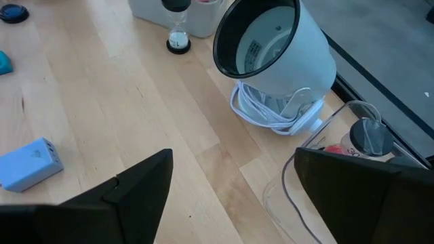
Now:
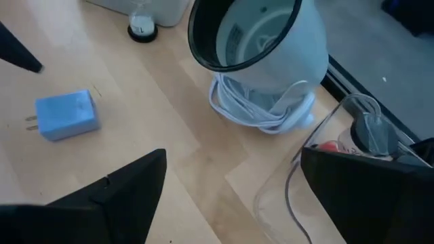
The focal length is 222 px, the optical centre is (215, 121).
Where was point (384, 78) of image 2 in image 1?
[426, 93]
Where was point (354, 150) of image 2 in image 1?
[353, 150]
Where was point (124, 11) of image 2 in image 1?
[164, 27]
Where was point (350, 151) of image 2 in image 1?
[349, 151]
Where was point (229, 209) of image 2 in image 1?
[241, 195]
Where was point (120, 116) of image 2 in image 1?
[156, 113]
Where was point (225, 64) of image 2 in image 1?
[243, 72]
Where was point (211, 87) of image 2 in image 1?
[233, 93]
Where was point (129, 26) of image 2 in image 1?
[167, 40]
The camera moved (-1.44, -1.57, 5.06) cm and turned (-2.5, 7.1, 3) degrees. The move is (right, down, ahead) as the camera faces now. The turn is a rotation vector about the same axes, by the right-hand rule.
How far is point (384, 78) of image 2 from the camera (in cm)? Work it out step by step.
Match in image 1: (426, 93)
Lens distortion: small
Without the rotation = (426, 93) rotated by (2.5, -7.1, -3) degrees = (378, 77)
Parallax in x = 378 - 384 = -6 px, too small to triangulate
Depth by eye ~ 174.6 cm
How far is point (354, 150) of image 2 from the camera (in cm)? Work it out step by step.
Match in image 1: (353, 150)
Lens distortion: small
Without the rotation = (353, 150) rotated by (2.5, -7.1, -3) degrees = (318, 133)
Parallax in x = 318 - 354 = -36 px
Pixels from centre = 318 - 215 = 103 px
Depth = (focal length * move right - pixels from centre * move ahead) / parallax = (222 * (-1.44) - 103 * 5.06) / (-36) = (-319.68 - 521.18) / (-36) = -840.86 / (-36) = 23.4 cm
